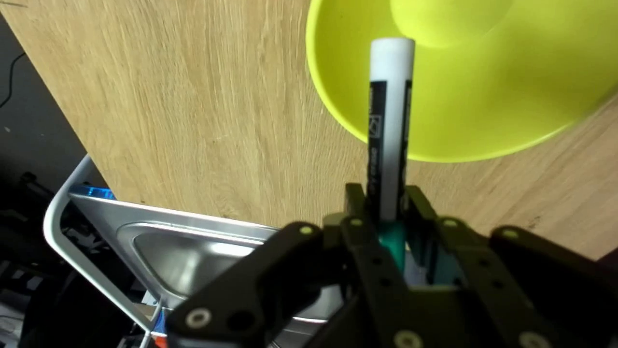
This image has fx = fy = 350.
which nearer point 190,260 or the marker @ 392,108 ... the marker @ 392,108
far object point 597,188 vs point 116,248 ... point 116,248
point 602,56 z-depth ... 19.0 centimeters
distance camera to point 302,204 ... 45.5 centimeters
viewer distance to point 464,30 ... 24.7 centimeters
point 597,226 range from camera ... 39.6 centimeters
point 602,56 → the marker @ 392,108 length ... 14.0 centimeters
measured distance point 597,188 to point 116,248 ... 76.3 centimeters
